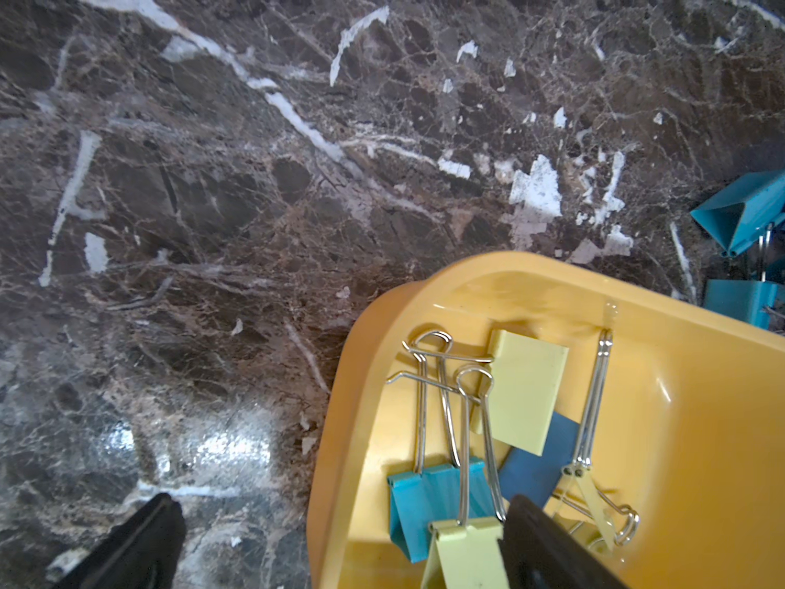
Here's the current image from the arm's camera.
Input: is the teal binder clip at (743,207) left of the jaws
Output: No.
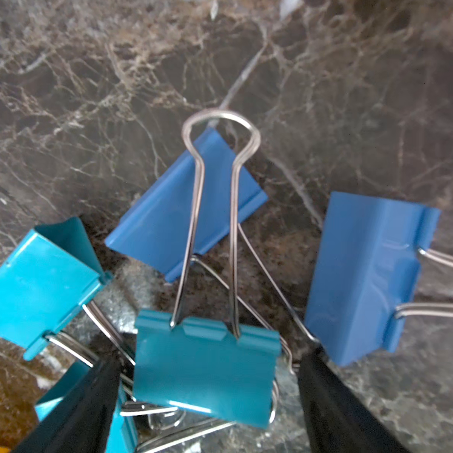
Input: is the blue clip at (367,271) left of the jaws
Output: No.
